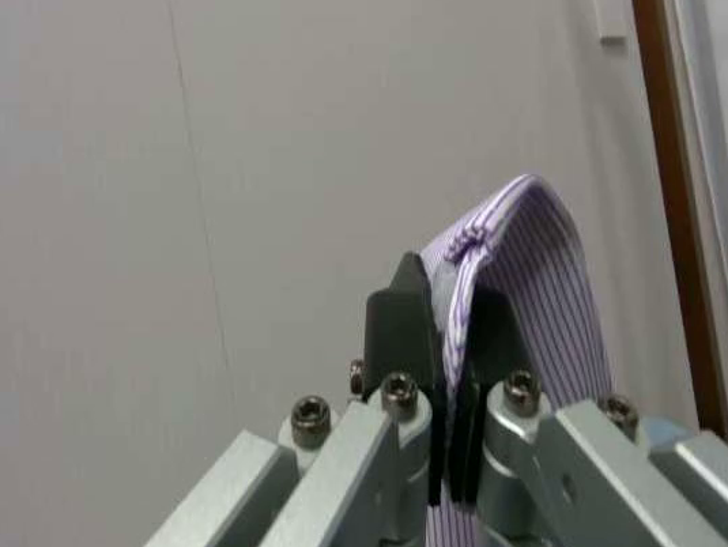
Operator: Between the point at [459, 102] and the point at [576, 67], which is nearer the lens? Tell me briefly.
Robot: The point at [459, 102].
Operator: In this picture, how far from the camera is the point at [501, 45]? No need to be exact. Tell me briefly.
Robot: Close to 776 mm.
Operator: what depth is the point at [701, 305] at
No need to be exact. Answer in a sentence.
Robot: Its depth is about 843 mm.
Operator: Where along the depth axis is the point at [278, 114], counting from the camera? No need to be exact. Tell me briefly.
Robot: Depth: 609 mm.
